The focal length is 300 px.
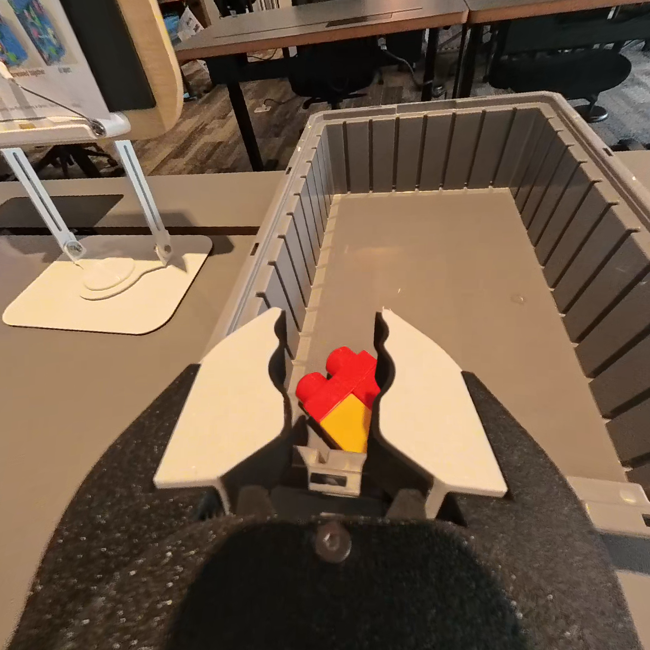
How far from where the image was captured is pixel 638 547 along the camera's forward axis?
0.555 feet

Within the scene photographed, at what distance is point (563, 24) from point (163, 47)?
157.4cm

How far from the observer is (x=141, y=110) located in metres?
0.264

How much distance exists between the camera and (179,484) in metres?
0.061

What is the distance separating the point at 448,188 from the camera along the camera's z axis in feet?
1.354

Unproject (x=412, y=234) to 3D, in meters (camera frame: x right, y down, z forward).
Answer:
(0.107, -0.110, 0.366)

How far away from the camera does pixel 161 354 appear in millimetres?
307

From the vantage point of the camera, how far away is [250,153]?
1954mm

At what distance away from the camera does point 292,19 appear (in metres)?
1.409

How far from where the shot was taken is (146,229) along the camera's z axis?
0.458 m

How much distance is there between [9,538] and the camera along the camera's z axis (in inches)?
8.61

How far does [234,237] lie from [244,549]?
1.362 ft

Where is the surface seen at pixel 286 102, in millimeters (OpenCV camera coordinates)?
(-383, -2227, 3074)

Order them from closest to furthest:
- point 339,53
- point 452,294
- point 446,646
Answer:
point 446,646
point 452,294
point 339,53

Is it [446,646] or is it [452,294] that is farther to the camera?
[452,294]

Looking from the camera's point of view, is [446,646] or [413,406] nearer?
[446,646]

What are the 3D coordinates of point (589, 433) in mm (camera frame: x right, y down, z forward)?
(187, 77, 207)

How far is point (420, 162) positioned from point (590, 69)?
1755 millimetres

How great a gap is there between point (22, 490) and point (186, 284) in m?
0.230

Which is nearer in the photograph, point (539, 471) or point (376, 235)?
point (539, 471)

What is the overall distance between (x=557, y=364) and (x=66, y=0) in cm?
43.1

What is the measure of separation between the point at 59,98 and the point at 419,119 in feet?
1.152

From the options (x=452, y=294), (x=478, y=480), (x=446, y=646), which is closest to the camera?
(x=446, y=646)
